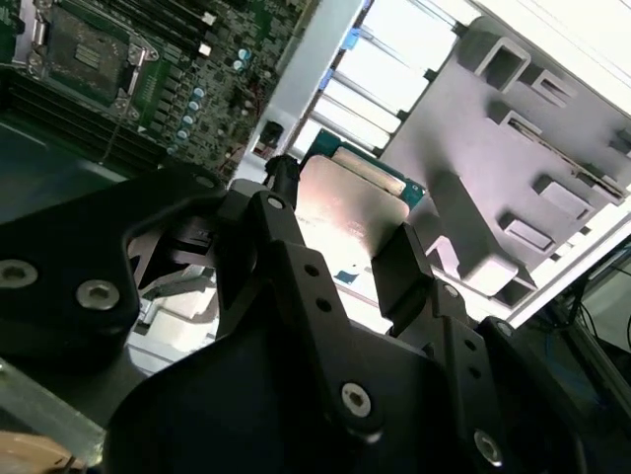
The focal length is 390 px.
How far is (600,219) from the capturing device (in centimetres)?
39.5

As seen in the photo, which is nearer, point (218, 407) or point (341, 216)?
point (218, 407)

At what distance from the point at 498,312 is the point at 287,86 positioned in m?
0.41

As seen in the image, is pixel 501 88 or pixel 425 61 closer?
pixel 501 88

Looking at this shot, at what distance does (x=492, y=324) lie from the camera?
115 millimetres

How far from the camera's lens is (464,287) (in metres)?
0.45

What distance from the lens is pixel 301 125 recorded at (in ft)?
1.12

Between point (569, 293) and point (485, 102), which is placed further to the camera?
point (569, 293)

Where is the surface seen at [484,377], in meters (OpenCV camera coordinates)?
(0.038, 0.032, 0.087)

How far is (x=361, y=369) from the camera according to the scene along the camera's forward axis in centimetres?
7.0

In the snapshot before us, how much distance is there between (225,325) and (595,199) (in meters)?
0.41

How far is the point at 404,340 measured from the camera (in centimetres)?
11.6

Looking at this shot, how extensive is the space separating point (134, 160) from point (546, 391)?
1.198ft

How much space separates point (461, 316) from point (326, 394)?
0.07m

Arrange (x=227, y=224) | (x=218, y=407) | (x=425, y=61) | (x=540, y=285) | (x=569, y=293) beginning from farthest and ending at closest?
(x=569, y=293) > (x=540, y=285) > (x=425, y=61) > (x=227, y=224) > (x=218, y=407)

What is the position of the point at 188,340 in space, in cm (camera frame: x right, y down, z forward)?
(-8.7, 7.4, 27.1)

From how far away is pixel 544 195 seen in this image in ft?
1.19

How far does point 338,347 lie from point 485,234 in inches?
9.29

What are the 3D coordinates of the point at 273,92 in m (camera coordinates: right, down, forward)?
(-0.019, -0.065, 0.180)

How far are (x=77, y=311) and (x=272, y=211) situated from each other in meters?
0.06

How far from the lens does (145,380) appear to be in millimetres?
62

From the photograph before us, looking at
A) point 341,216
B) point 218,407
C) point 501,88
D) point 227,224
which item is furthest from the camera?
point 501,88

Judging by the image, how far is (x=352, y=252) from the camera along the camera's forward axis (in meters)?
0.16
